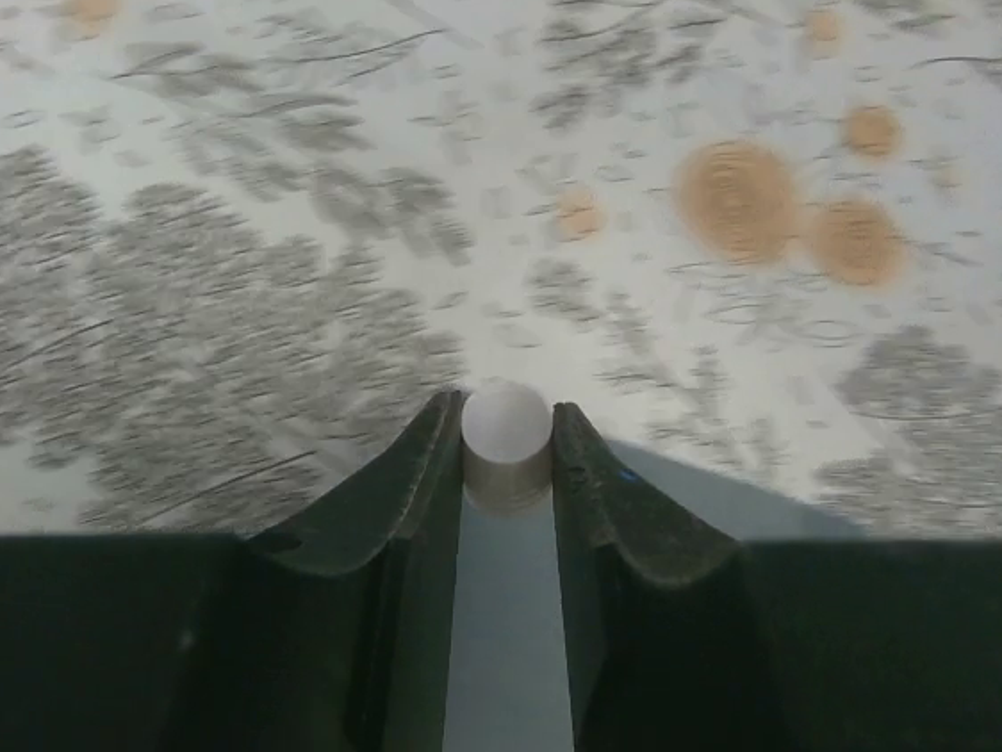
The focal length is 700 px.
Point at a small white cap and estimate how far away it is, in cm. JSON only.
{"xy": [505, 423], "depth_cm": 13.5}
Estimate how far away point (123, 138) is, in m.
0.18
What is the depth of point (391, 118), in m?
0.20
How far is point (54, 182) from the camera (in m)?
0.18
